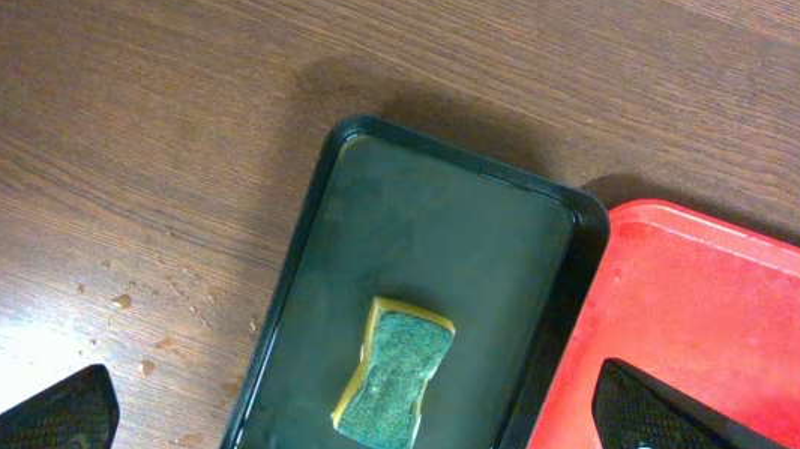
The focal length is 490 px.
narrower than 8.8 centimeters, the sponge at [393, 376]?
Yes
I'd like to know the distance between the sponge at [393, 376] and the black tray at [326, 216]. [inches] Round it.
5 inches
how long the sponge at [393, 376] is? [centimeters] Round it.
10 centimeters
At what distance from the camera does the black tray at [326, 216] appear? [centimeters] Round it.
34 centimeters
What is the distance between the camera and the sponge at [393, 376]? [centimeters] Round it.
32 centimeters
